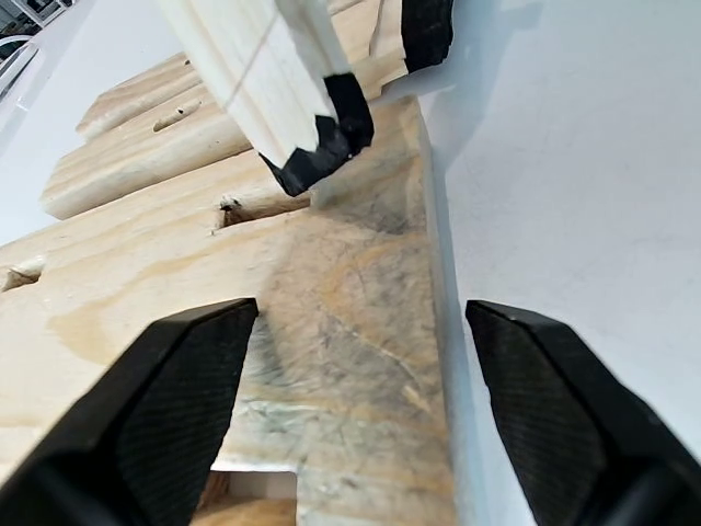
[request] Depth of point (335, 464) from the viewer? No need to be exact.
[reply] About 0.07 metres.
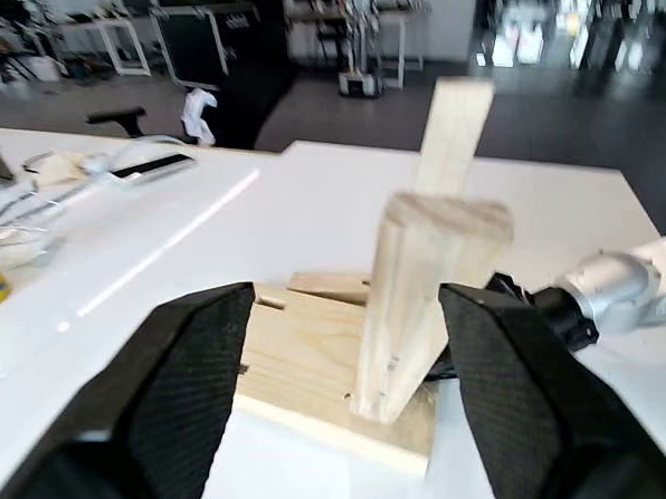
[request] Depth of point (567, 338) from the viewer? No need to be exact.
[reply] About 0.26 metres.
